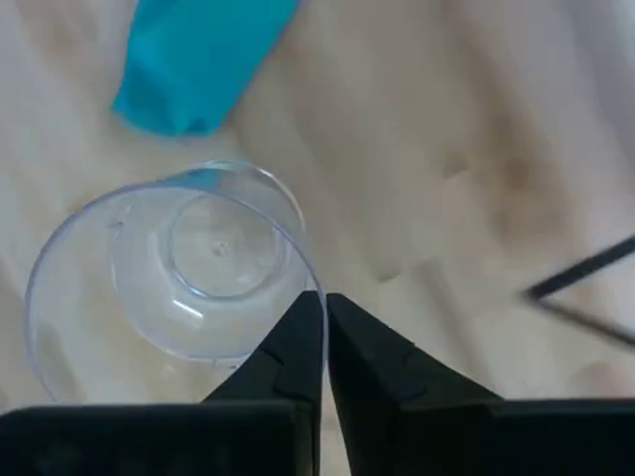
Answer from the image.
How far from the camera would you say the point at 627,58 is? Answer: 31.0 cm
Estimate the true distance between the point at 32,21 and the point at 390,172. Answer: 25.7 cm
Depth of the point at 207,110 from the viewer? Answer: 26.6 cm
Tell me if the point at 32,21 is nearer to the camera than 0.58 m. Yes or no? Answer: yes
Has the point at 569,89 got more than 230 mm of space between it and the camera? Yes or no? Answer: yes
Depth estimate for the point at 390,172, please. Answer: 30.3 cm
